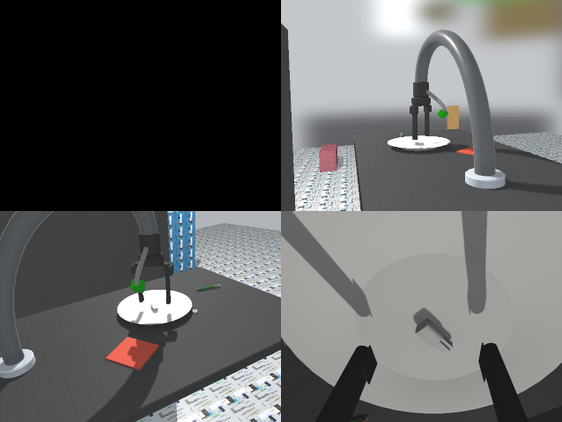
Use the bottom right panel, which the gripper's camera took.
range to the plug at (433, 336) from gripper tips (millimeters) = 18
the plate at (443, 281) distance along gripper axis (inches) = 1
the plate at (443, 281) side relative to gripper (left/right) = right
